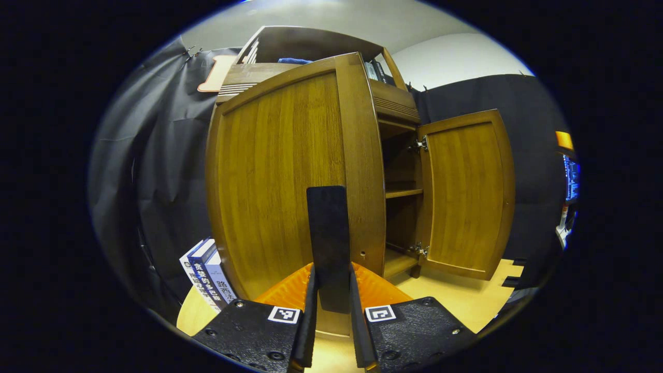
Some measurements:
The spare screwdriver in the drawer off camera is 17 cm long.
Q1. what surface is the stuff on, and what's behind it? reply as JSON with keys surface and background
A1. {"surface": "light yellow tabletop", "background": "black curtain or sheeting"}

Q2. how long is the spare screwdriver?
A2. The spare screwdriver is 17 cm long.

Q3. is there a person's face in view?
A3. No, none visible.

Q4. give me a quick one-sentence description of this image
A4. A fisheye wrist-camera view of a gripper with black and orange fingers in front of a brown wooden cabinet with its doors open, with books to the left and black curtains behind.

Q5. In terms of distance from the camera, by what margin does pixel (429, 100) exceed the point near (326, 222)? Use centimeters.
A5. about 91.1 cm

